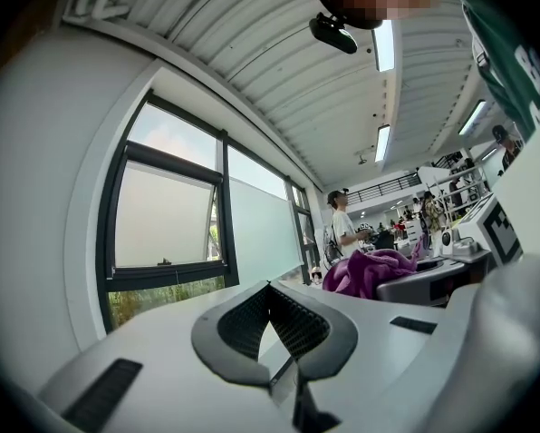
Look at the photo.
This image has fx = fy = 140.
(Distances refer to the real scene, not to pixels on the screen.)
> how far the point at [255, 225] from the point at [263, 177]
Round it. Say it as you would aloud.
Eighty-seven centimetres.
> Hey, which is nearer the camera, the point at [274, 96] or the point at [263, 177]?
The point at [274, 96].
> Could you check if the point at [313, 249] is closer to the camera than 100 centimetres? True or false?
False.
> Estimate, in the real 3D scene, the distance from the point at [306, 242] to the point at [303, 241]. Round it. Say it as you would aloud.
Twenty-seven centimetres.
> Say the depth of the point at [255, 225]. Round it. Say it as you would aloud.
One hundred sixty-four centimetres.
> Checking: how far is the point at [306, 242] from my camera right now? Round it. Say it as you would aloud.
Two hundred eighty-two centimetres.
